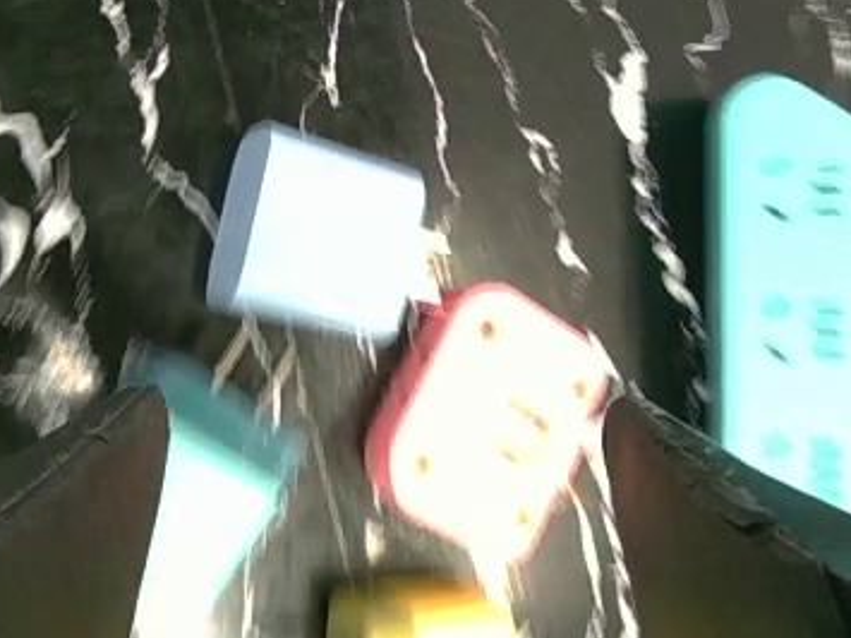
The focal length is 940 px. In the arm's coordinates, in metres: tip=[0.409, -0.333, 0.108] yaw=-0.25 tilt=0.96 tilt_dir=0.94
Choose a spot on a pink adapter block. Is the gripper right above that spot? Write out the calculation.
Pink adapter block: at (473, 449)
Spot straight below the gripper: (210, 375)
Error right in the image ~ 0.067 m
Error up in the image ~ -0.020 m
Image right, in the arm's axes = (cos(yaw), sin(yaw)) = (cos(-0.25), sin(-0.25)) = (0.969, -0.247)
Image up, in the arm's axes = (-sin(yaw), cos(yaw)) = (0.247, 0.969)
Move = error right * image right + error up * image up = 0.067 * (0.969, -0.247) + (-0.020) * (0.247, 0.969) = (0.060, -0.036) m
Target = tip + move = (0.409, -0.333) + (0.060, -0.036) = (0.469, -0.369) m
Distance to move = sqrt(0.060**2 + (-0.036)**2) = 0.070 m
Lined up (within 0.02 m)? 0.070 >= 0.02, so no
